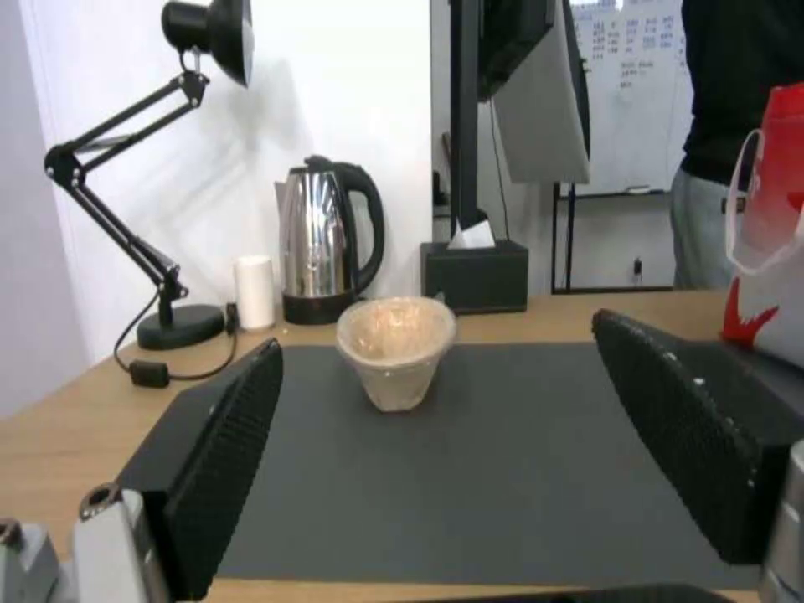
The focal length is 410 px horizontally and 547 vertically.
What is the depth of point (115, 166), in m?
0.873
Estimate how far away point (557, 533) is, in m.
0.302
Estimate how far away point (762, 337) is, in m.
0.566
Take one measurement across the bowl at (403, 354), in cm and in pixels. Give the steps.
Real size ≈ 11.0 cm
Edges: (342, 354), (443, 354)
Apparent size = 443 - 342 = 101 px
